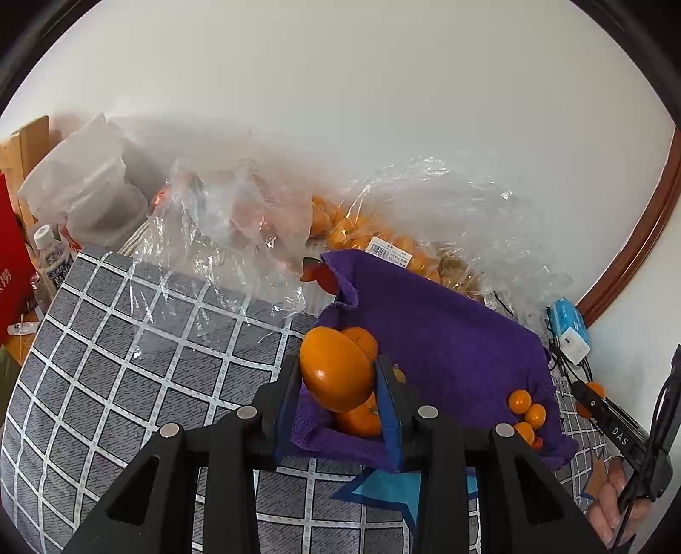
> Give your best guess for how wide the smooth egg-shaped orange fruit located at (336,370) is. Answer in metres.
Approximately 0.03 metres.
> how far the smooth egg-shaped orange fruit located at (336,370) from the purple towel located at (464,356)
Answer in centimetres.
That's roughly 24 centimetres.
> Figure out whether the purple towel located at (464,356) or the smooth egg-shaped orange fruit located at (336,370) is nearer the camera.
Closer: the smooth egg-shaped orange fruit
